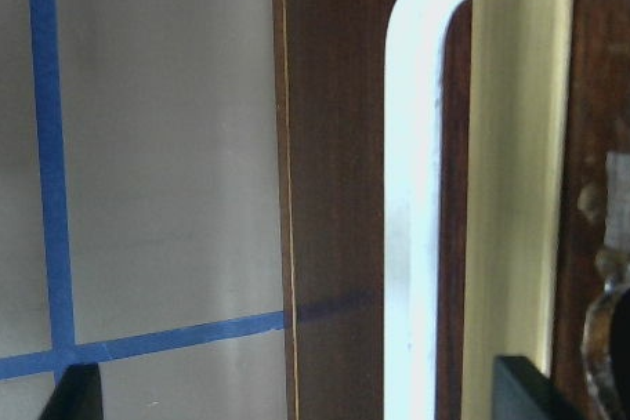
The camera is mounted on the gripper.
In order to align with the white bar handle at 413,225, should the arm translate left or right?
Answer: Right.
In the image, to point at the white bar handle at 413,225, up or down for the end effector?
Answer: Up.
